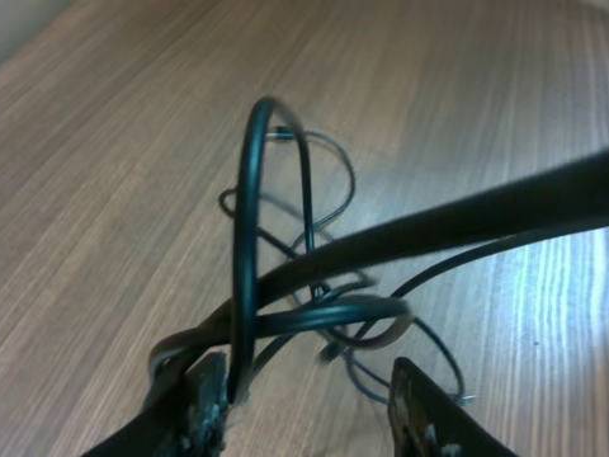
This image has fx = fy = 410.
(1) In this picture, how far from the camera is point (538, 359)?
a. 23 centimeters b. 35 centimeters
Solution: b
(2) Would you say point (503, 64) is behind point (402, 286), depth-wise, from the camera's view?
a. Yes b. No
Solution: a
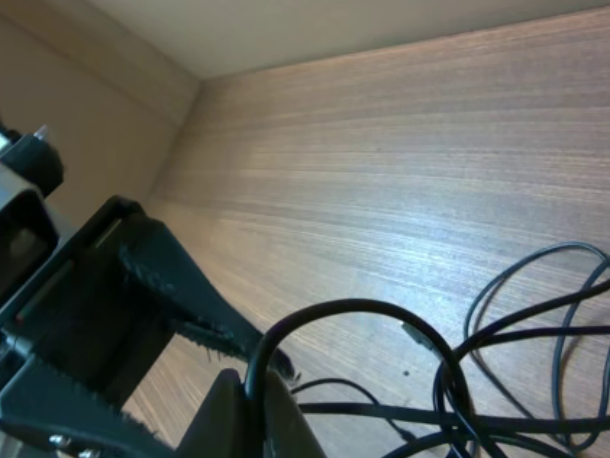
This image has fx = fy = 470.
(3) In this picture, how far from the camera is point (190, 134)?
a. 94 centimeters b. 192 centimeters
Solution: a
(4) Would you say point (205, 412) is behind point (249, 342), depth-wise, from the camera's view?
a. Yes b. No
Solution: b
